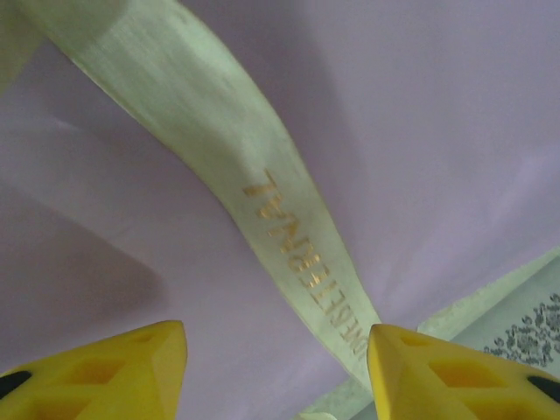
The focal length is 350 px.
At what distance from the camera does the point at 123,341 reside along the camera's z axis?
0.077 metres

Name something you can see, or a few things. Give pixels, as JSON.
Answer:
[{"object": "paper", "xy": [420, 131]}]

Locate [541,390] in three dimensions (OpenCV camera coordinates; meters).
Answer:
(0.047, 0.031, 0.060)

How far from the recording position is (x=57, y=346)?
0.326ft

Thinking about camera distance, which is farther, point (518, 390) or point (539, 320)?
point (539, 320)

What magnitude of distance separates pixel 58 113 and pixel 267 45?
0.153ft

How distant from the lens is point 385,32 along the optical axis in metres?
0.086

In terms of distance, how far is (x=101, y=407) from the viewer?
2.14 inches

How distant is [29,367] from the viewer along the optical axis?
0.066 m

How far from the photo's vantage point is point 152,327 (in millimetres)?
85

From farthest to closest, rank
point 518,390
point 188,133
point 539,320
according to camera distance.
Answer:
point 539,320, point 188,133, point 518,390

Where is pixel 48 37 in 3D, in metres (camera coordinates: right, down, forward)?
(-0.041, -0.032, 0.062)

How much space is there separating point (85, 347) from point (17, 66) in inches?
2.26

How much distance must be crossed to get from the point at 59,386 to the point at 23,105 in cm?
5.3

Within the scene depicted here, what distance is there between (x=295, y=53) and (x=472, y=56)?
0.059m

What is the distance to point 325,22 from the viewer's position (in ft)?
0.260

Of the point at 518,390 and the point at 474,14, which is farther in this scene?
the point at 474,14

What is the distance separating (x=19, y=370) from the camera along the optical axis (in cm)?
6.5
